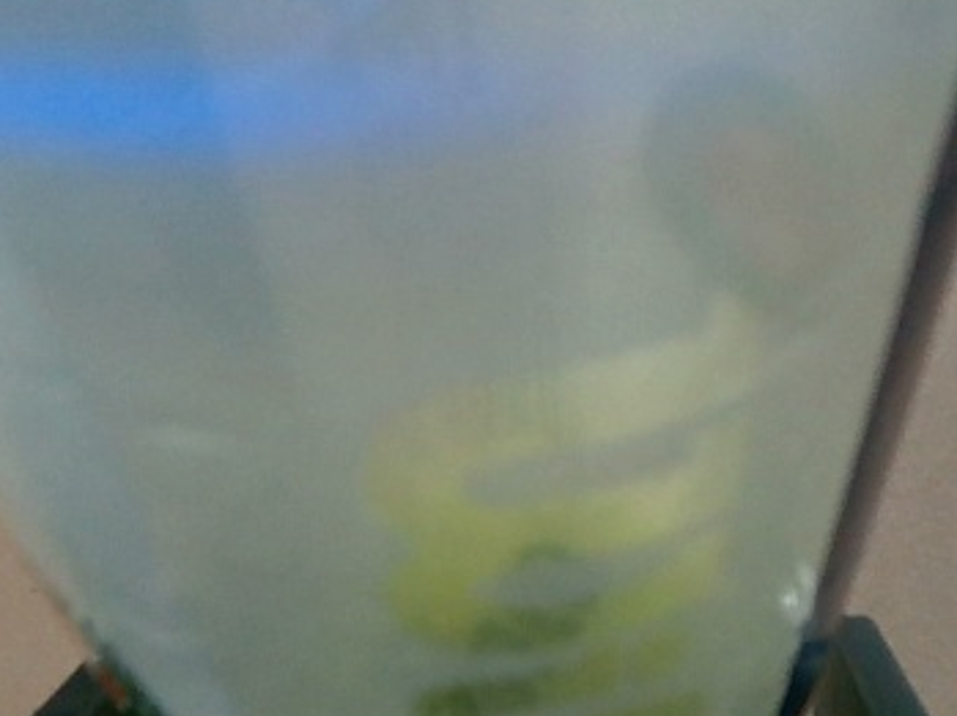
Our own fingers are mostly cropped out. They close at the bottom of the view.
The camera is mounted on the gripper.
Depth aside, aligning with the can located at (x=459, y=300) needs a move of 1.0 centimetres to the left and 5.6 centimetres up.
The axial distance from the jaws to the can located at (x=459, y=300) is 3.0 centimetres.
